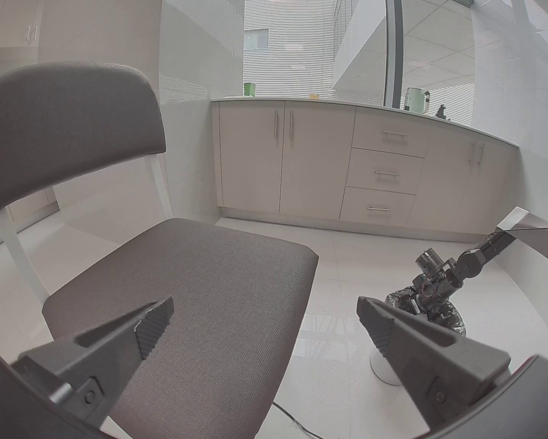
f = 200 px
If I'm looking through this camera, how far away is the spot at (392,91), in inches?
45.3 inches or so.
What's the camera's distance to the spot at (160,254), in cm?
32.7 centimeters.
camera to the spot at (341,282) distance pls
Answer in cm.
Estimated at 89.6 centimeters.
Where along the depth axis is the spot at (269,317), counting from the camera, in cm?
23.5 centimeters from the camera.
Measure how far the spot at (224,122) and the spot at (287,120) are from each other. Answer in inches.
Approximately 14.2 inches.
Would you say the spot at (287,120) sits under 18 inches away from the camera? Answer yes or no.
no
